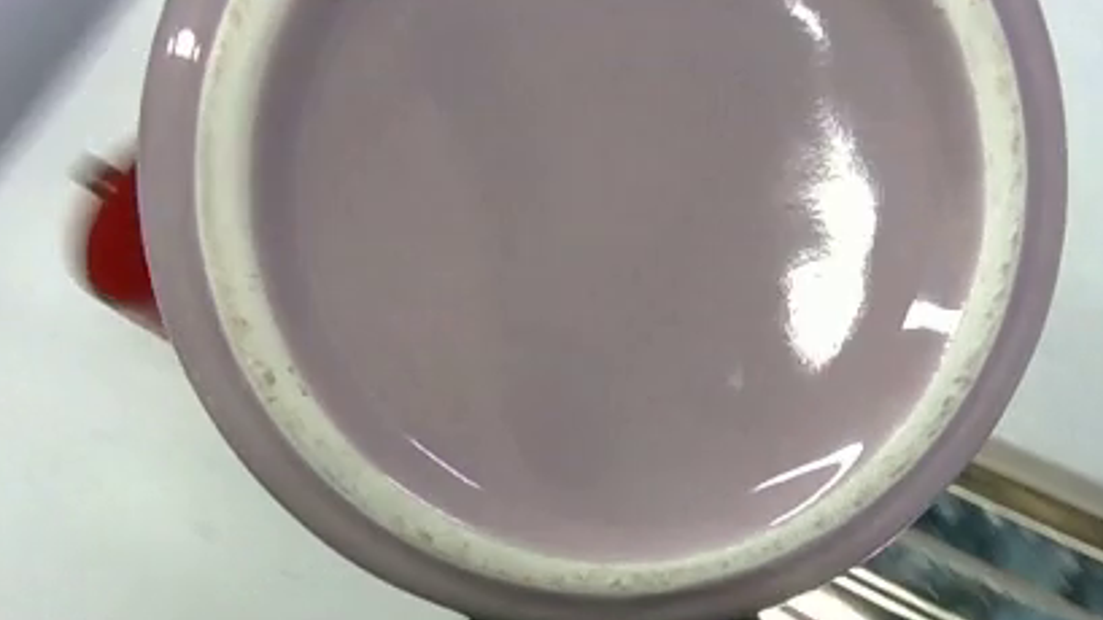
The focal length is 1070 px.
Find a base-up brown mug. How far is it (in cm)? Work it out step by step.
Location: (602, 157)
Edges: (144, 214), (1061, 214)
Apparent size = 1061 - 144 = 917 px
Physical size ≈ 8.2 cm
Distance = focal length · physical size / apparent size = 1070 · 8.2 / 917 = 9.6 cm
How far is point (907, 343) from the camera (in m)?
0.101
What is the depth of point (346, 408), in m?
0.093
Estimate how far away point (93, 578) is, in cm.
48.6
